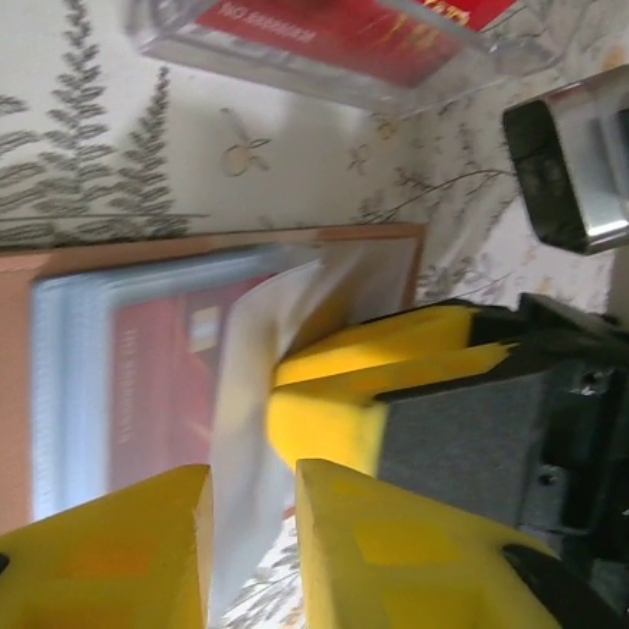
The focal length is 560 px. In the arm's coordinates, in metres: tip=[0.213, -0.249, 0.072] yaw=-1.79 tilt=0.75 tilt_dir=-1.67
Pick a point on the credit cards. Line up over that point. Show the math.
Credit cards: pixel (156, 398)
Going straight down, the gripper lands at: (105, 379)
Gap right in the picture ≈ 0.014 m
Gap up in the picture ≈ -0.011 m
Picture right, in the arm's axes = (cos(yaw), sin(yaw)) = (cos(-1.79), sin(-1.79)) = (-0.217, -0.976)
Picture up, in the arm's axes = (-sin(yaw), cos(yaw)) = (0.976, -0.217)
Move = gap right × picture right + gap up × picture up = 0.014 × (-0.217, -0.976) + (-0.011) × (0.976, -0.217) = (-0.014, -0.011) m
New position = tip + move = (0.213, -0.249) + (-0.014, -0.011) = (0.199, -0.260) m
Length of the move = √((-0.014)² + (-0.011)²) = 0.018 m
Already lined up (within 0.02 m)? 0.018 < 0.02, so yes
